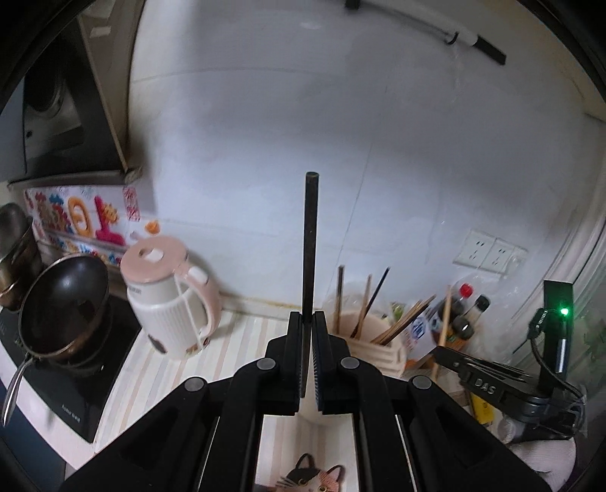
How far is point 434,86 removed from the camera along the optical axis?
9.54 inches

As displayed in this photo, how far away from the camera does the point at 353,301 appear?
0.495m

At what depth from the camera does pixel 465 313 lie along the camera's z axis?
0.410m

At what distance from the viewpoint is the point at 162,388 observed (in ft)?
1.179

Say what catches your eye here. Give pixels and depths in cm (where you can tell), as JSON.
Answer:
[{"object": "holder", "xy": [383, 350], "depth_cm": 30.1}, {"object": "dark pan", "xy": [64, 307]}, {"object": "dark chopstick", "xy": [311, 242]}]

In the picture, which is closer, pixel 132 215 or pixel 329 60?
pixel 329 60

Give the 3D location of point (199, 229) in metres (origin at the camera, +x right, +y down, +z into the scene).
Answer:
(-0.211, -0.056, 0.433)

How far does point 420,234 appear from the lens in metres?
0.407

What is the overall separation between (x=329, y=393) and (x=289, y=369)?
0.018 metres

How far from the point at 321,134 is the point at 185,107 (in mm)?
230

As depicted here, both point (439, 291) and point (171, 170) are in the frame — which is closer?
point (171, 170)

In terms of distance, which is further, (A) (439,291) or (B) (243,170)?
(A) (439,291)

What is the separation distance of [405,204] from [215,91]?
0.370 meters

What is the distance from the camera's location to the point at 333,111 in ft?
0.957

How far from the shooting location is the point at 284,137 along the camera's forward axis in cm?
32.2

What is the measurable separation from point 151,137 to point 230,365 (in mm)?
487

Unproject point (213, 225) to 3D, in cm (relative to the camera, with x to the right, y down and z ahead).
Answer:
(-17.7, -6.2, 42.7)

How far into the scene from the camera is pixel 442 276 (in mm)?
468
